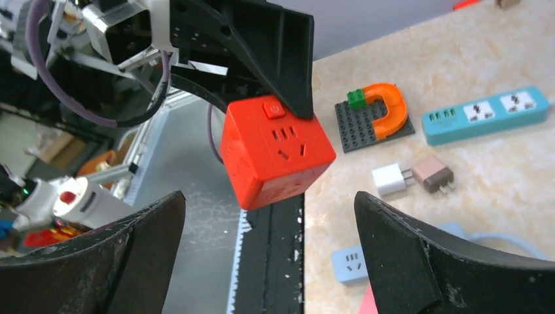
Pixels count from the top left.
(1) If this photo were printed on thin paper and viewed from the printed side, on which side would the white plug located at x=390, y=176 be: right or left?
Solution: Right.
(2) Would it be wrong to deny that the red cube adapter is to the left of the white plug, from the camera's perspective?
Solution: Yes.
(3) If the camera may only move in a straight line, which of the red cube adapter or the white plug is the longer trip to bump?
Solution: The white plug.
